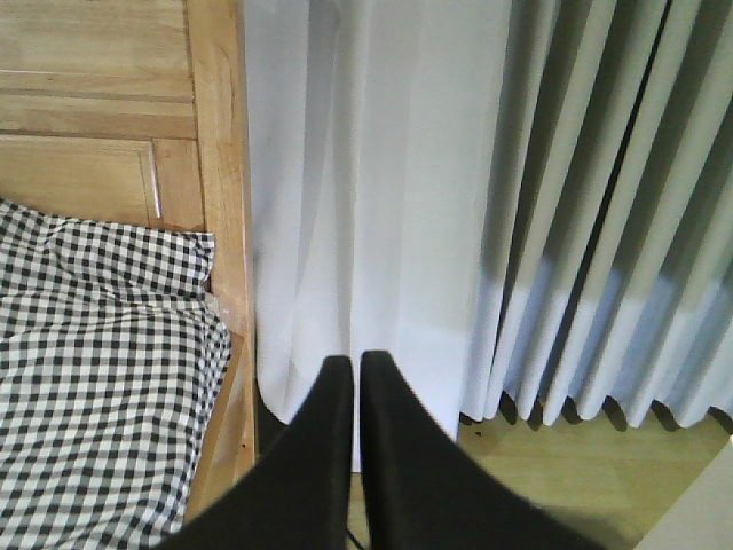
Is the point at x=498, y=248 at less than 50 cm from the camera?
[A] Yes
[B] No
B
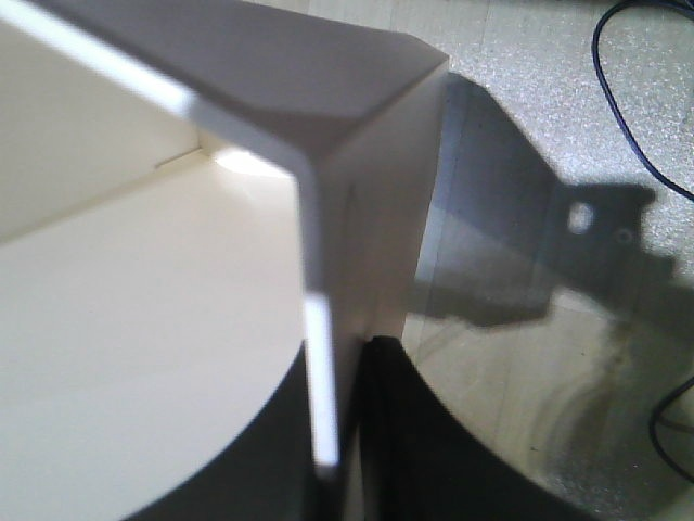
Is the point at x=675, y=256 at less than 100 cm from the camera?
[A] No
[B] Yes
B
